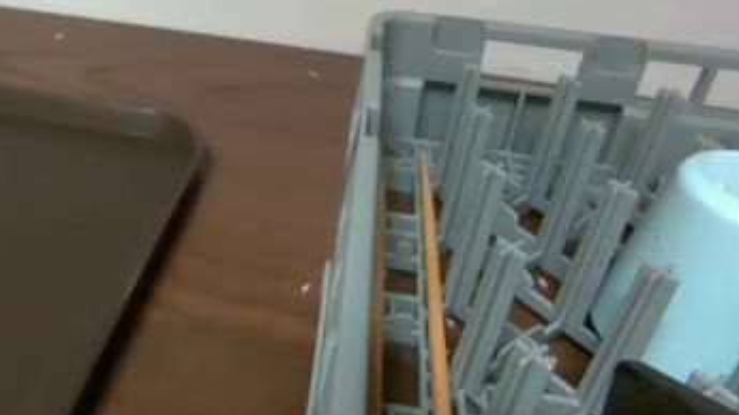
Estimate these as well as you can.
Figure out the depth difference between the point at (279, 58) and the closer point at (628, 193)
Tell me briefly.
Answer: 10.9 inches.
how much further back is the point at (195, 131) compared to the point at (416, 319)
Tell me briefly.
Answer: Just about 5.3 inches.
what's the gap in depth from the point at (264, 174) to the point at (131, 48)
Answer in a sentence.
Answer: My estimate is 4.9 inches.
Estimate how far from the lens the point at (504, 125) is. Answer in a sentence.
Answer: It's 18.6 inches away.
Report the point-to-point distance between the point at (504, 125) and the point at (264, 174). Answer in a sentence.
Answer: They're about 6.3 inches apart.
